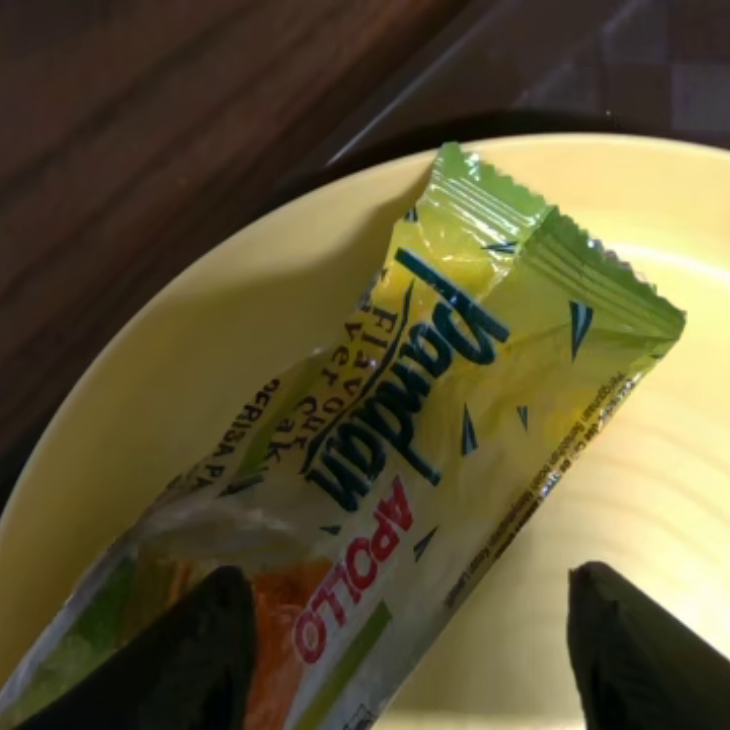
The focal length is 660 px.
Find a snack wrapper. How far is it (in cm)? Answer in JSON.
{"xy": [368, 487], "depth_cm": 10.1}
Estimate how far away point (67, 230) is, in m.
0.13
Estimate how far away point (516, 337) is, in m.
0.10
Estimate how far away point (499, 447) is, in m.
0.10
